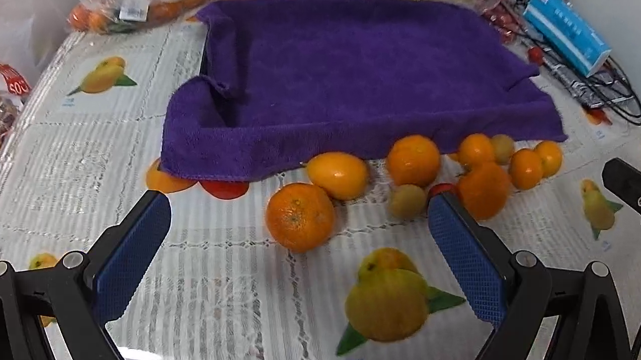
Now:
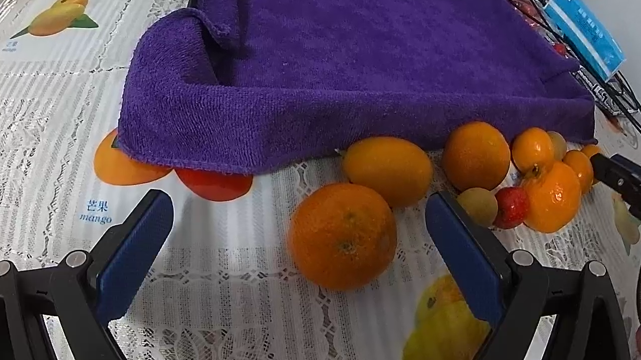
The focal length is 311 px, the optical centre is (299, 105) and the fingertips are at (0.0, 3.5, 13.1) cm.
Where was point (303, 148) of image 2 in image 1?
[279, 163]
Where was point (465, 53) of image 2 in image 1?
[427, 74]
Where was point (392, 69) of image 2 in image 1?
[356, 99]
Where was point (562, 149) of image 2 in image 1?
[509, 148]
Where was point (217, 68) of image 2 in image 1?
[223, 113]
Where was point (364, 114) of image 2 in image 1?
[318, 138]
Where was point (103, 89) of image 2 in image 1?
[147, 132]
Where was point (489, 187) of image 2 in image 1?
[422, 185]
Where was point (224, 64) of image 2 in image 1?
[228, 109]
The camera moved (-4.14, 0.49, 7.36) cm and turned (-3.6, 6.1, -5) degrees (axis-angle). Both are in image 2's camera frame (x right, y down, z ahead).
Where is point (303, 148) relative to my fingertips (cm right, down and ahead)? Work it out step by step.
Match in image 1: (279, 163)
Lens distortion: small
Without the rotation = (279, 163) rotated by (3.6, -6.1, 5) degrees = (242, 140)
Parallax in x = 242 − 303 = -61 px
Pixels from centre = 242 − 299 = -57 px
Depth = (focal length × move right − pixels from centre × move ahead) ÷ parallax = (311 × (-4.14) − (-57) × 7.36) ÷ (-61) = (-1287.54 − (-419.52)) ÷ (-61) = -868.02 ÷ (-61) = 14.2 cm
Right of the camera = (x − centre x) × depth ÷ focal length = (303 − 299) × 14.2 ÷ 311 = 0.2 cm
Down from the camera = (y − centre y) × depth ÷ focal length = (148 − 105) × 14.2 ÷ 311 = 2.0 cm
Offset = (right, down, depth) − fingertips = (0.2, 2.0, 14.2) − (0.0, 3.5, 13.1) = (0.2, -1.5, 1.1) cm
Is that point where the fingertips would close? no
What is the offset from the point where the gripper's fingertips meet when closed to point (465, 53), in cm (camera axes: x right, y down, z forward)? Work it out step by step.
Match in image 1: (427, 74)
Lens distortion: too large to triangulate
Depth ≈ 24.5 cm
Right of the camera ≈ 14.7 cm
Down from the camera ≈ -4.6 cm
Offset = (right, down, depth) − fingertips = (14.7, -4.6, 24.5) − (0.0, 3.5, 13.1) = (14.7, -8.1, 11.4) cm
Is that point where the fingertips would close? no
